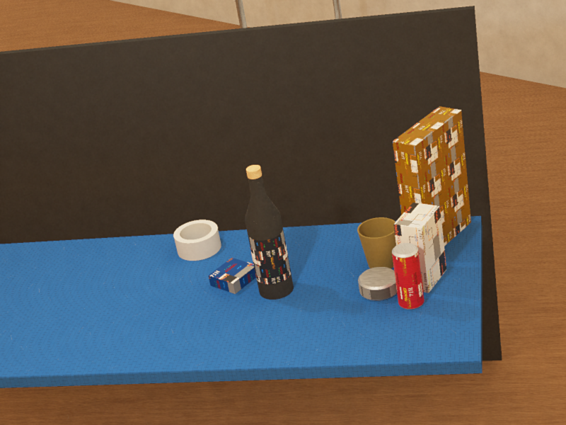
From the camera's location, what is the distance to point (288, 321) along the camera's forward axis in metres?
2.369

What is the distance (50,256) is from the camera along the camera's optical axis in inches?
109.02

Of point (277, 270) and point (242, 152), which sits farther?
point (242, 152)

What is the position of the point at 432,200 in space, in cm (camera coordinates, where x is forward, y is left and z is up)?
(245.0, -32.3, 2.5)

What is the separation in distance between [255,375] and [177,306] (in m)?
0.315

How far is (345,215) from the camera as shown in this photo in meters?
3.086

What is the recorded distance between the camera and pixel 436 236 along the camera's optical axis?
2.376 meters

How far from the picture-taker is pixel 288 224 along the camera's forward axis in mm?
3128

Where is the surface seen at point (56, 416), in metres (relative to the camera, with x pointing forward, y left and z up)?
(3.351, 0.669, -0.600)

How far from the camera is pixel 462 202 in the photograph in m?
2.549

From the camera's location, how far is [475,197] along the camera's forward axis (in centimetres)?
299.7

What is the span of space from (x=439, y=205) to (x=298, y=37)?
63.6 cm

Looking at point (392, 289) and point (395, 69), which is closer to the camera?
point (392, 289)

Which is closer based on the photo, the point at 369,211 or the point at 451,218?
the point at 451,218

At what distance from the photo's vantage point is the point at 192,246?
2.626 metres

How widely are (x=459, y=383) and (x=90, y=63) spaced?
1.341 meters

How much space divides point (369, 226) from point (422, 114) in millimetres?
514

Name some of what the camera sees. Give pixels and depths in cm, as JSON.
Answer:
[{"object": "can", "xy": [407, 275], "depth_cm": 229.3}]
